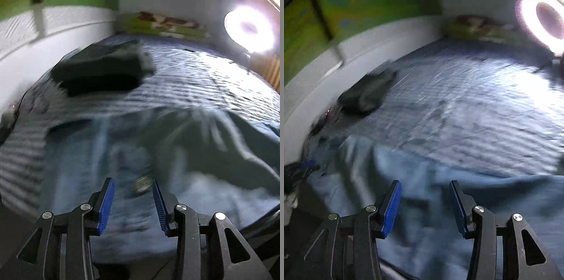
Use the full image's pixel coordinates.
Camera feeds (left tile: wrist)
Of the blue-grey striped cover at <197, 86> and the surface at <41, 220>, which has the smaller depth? The surface at <41, 220>.
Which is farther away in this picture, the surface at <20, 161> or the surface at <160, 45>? The surface at <160, 45>.
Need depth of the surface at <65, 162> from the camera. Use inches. 6.8 inches.
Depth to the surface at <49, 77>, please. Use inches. 16.9 inches.
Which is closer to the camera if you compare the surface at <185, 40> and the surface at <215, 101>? The surface at <215, 101>.
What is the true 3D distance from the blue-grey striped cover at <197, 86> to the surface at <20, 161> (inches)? 19.3 inches.
